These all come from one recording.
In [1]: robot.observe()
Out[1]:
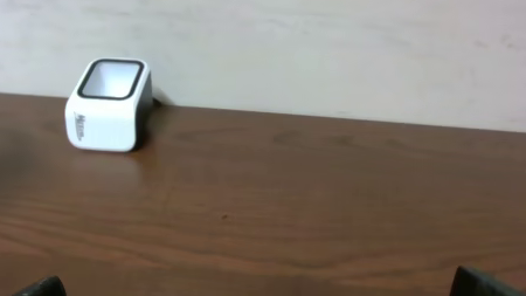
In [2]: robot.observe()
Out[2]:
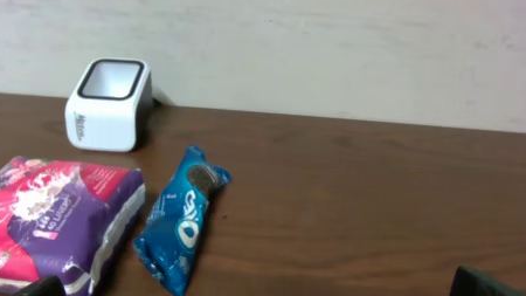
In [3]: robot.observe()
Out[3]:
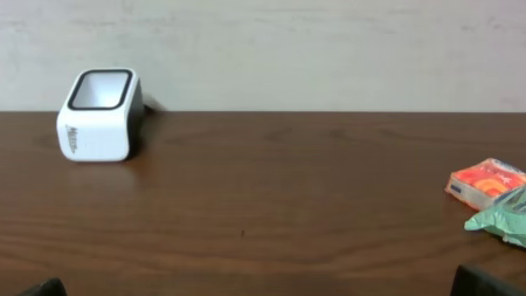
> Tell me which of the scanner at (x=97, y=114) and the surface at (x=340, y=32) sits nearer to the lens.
the scanner at (x=97, y=114)
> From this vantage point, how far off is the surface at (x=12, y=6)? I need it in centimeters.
around 55.5 centimeters
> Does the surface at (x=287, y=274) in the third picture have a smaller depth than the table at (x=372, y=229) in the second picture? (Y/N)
Y
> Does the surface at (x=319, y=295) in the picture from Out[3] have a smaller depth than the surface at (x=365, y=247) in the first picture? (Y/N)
Y
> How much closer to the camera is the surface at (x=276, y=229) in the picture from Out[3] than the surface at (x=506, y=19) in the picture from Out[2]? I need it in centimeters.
15.8 centimeters
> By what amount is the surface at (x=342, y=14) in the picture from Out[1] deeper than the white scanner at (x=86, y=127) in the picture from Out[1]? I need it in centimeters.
around 8.0 centimeters
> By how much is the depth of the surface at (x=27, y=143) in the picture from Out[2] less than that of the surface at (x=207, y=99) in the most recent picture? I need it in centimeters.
14.0 centimeters
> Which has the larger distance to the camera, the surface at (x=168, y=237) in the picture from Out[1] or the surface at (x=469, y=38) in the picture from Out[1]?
the surface at (x=469, y=38) in the picture from Out[1]
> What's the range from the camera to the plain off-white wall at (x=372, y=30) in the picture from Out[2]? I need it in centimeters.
around 54.3 centimeters
